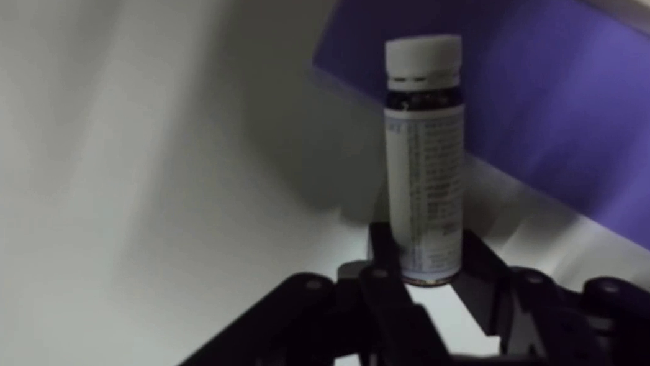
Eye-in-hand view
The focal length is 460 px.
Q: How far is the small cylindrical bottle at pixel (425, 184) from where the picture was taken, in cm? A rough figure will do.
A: I'd say 14 centimetres.
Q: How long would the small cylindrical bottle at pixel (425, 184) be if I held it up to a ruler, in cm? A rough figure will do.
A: Looks like 8 centimetres.
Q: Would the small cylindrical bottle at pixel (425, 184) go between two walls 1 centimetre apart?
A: No.
